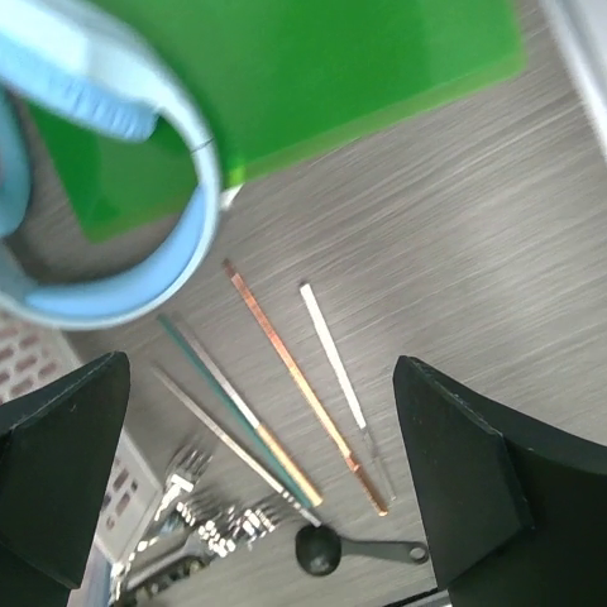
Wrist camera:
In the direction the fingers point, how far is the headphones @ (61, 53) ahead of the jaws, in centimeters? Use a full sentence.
Projected onto the approach axis, the distance from the fingertips to the headphones @ (61, 53) comes to 16.7 cm.
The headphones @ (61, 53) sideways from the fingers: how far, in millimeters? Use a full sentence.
The left-right offset of the headphones @ (61, 53) with respect to the end effector is 100 mm to the left.
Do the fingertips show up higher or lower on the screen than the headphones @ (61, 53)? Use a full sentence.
The fingertips are lower in the picture.
